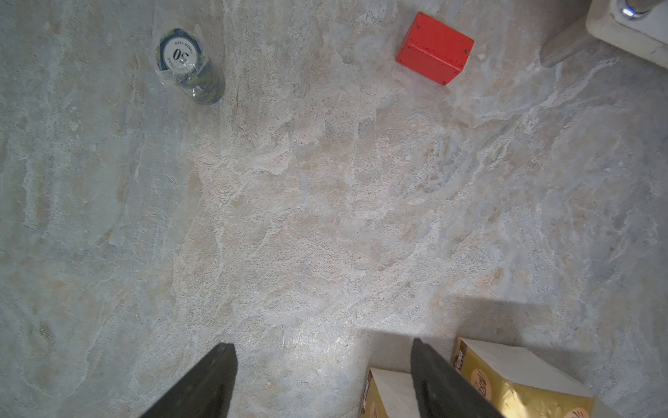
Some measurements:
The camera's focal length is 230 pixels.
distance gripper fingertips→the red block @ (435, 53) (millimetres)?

242 mm.

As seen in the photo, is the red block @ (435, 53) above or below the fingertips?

Above.

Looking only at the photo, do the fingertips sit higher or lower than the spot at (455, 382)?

Higher.

